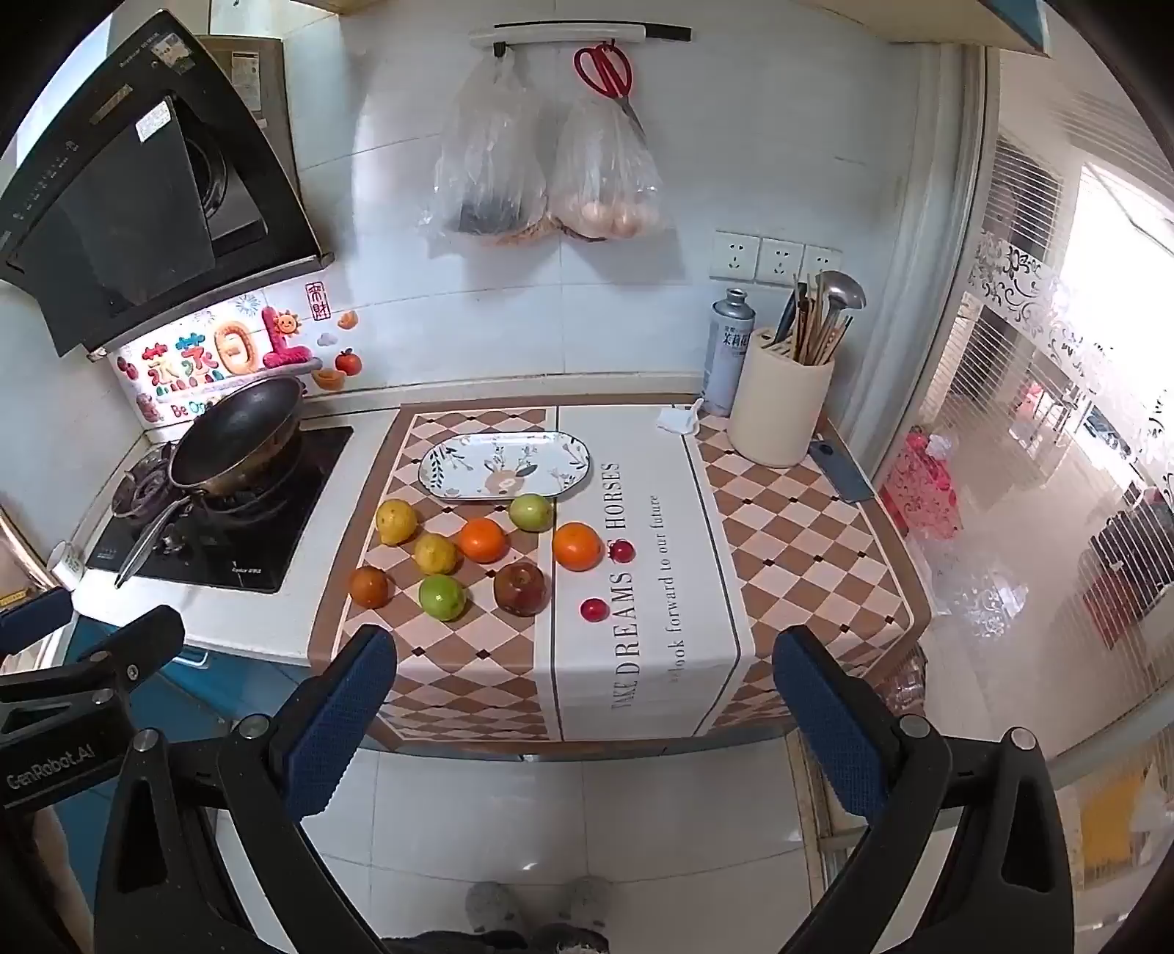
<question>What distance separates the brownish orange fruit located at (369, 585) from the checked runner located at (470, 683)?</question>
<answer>Around 178mm.</answer>
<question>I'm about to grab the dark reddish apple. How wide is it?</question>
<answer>63mm or so.</answer>
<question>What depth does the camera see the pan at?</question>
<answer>Looks like 703mm.</answer>
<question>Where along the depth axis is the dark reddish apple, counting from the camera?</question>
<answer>Close to 520mm.</answer>
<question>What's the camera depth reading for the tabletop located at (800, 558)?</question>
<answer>It's 599mm away.</answer>
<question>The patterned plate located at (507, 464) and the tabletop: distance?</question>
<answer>I get 480mm.</answer>
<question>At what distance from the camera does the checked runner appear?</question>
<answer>512mm.</answer>
